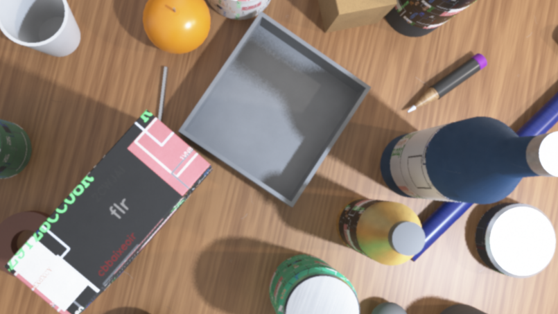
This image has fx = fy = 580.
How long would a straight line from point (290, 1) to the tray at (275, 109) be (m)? 0.130
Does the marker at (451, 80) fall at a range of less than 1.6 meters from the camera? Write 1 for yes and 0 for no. 1
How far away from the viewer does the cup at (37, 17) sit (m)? 0.629
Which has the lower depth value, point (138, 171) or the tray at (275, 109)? point (138, 171)
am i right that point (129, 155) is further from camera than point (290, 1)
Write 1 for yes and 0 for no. 0
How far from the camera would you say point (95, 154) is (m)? 0.650
